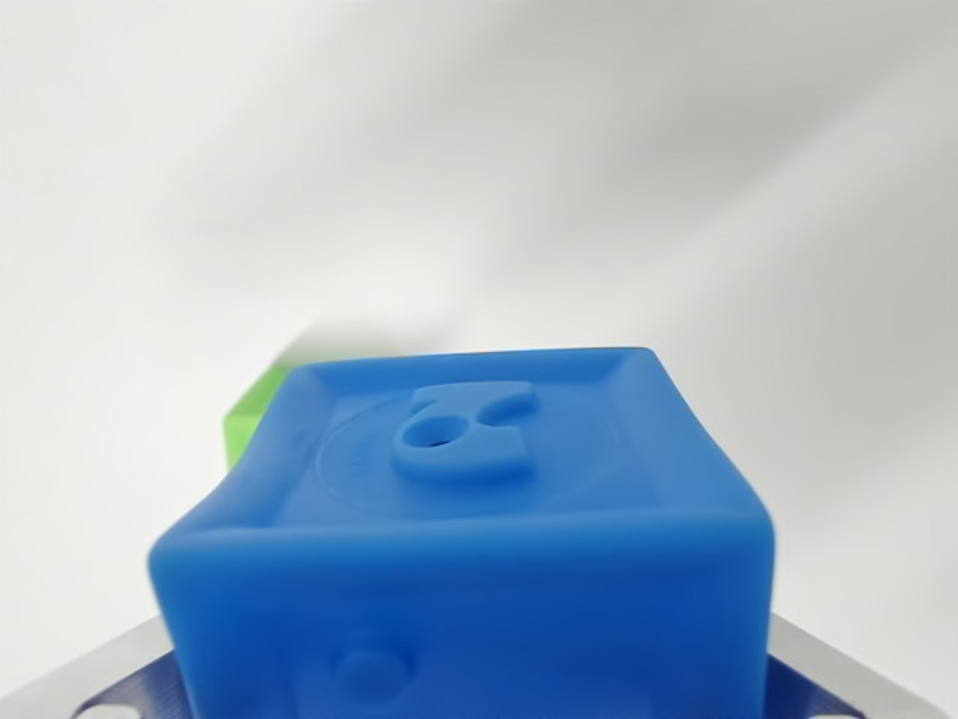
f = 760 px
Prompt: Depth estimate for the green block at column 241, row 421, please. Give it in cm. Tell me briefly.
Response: Close to 24.5 cm.

